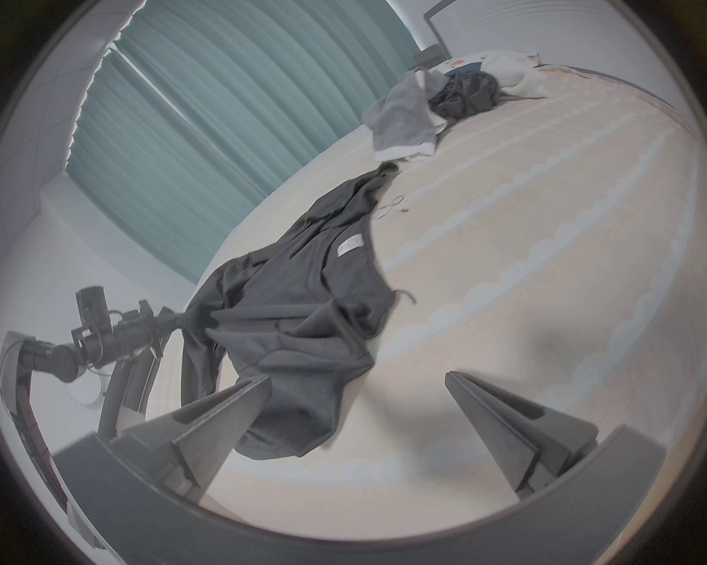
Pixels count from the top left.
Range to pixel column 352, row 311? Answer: 14.3 centimetres
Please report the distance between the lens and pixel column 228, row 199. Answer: 145.6 centimetres
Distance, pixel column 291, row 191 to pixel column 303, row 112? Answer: 91.5 centimetres
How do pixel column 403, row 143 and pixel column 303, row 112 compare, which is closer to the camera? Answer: pixel column 403, row 143
